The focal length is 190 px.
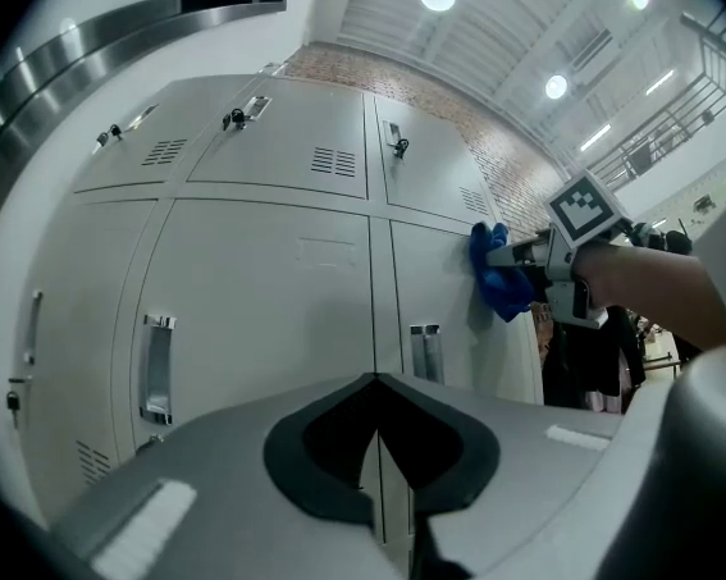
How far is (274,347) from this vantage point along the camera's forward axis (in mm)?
175

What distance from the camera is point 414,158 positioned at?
1.088 feet

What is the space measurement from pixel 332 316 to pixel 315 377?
0.062 m

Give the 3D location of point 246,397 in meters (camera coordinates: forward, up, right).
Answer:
(0.155, -0.100, -0.109)

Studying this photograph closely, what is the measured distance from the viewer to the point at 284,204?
22.3 centimetres

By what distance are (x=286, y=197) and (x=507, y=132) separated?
14.902 ft

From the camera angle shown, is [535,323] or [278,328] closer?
[278,328]

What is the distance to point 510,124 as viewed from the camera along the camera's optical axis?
264.1 cm

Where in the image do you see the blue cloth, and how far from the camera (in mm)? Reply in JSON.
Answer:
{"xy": [497, 270], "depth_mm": 246}

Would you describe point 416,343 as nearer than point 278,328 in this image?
No

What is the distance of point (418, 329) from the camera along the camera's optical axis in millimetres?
221

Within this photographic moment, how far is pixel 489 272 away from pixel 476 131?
293.1 centimetres

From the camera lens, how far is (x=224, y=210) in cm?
19.8

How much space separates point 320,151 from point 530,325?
18.83 inches

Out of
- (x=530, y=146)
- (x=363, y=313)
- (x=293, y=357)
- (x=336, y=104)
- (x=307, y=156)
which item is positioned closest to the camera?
(x=293, y=357)

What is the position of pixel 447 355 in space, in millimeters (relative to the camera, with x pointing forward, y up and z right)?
(221, -82, 104)

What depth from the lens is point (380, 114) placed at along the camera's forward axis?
1.193ft

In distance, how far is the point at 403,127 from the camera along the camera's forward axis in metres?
0.369
